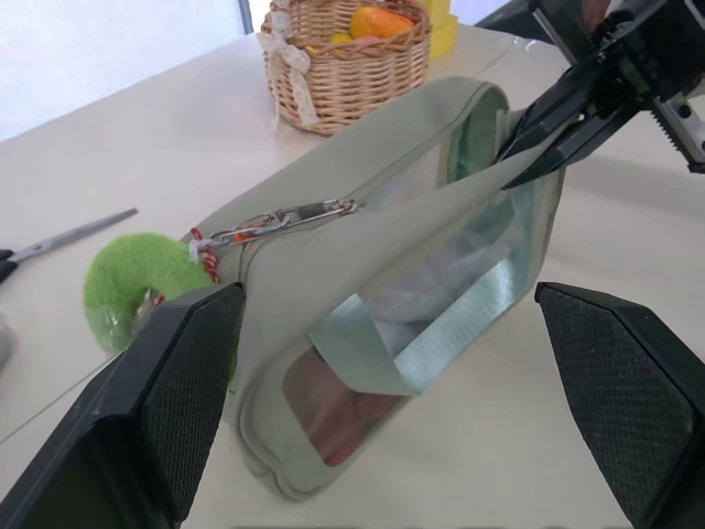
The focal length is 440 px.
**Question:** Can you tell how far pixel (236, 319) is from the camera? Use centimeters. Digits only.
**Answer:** 9.9

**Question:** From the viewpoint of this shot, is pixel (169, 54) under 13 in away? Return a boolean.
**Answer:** false

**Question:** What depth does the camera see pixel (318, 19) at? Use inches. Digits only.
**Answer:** 21.9

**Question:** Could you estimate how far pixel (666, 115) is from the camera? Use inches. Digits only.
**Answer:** 7.5

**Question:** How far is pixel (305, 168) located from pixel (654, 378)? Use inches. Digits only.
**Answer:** 6.2

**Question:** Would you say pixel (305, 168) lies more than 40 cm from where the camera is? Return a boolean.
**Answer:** false

